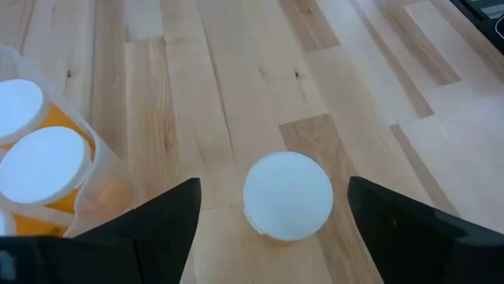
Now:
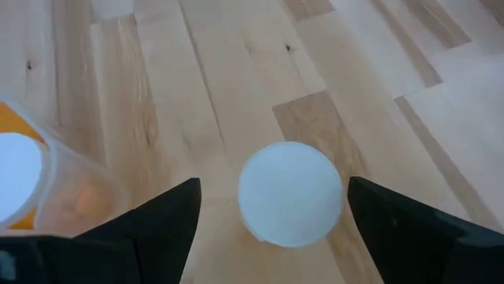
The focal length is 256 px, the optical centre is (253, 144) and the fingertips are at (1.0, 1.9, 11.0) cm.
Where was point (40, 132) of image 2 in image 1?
[83, 128]
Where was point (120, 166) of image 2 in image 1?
[139, 166]
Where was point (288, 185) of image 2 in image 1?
[287, 187]
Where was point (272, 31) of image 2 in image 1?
[284, 60]
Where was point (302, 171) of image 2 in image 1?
[299, 176]
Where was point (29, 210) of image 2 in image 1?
[70, 193]
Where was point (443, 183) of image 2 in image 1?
[429, 201]
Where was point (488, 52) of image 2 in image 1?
[477, 92]
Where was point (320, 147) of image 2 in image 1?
[318, 161]
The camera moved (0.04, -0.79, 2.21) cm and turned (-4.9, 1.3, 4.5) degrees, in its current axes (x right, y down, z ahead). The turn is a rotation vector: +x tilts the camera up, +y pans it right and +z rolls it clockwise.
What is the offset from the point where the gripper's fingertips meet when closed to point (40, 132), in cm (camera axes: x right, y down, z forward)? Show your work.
Match in image 1: (83, 128)
Lens distortion: small
With the camera's turn undone = (83, 128) rotated by (4.9, -1.3, -4.5) degrees = (72, 119)
Parallax in x = 72 - 40 = 32 px
Pixels from centre = 72 - 253 = -181 px
Depth = (focal length · move right - pixels from centre · move ahead) / parallax = (256 · 0.04 - (-181) · 2.21) / 32 = (10.24 - (-400.01)) / 32 = 410.25 / 32 = 12.8 cm
Right of the camera ≈ -10.8 cm
Down from the camera ≈ -0.6 cm
From the fingertips = (right, down, depth) - fingertips = (-10.8, -0.6, 12.8) - (1.0, 1.9, 11.0) = (-11.8, -2.5, 1.8) cm
Would closing now pinch that exact spot? no
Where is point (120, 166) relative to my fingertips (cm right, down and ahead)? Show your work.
Match in image 1: (139, 166)
Lens distortion: small
With the camera's turn undone = (139, 166) rotated by (4.9, -1.3, -4.5) degrees = (134, 153)
Parallax in x = 134 - 120 = 14 px
Pixels from centre = 134 - 253 = -119 px
Depth = (focal length · move right - pixels from centre · move ahead) / parallax = (256 · 0.04 - (-119) · 2.21) / 14 = (10.24 - (-262.99)) / 14 = 273.23 / 14 = 19.5 cm
Right of the camera = (x - centre x) · depth / focal length = (120 - 253) · 19.5 / 256 = -10.1 cm
Down from the camera = (y - centre y) · depth / focal length = (166 - 144) · 19.5 / 256 = 1.7 cm
From the fingertips = (right, down, depth) - fingertips = (-10.1, 1.7, 19.5) - (1.0, 1.9, 11.0) = (-11.1, -0.2, 8.5) cm
Would closing now pinch that exact spot? no
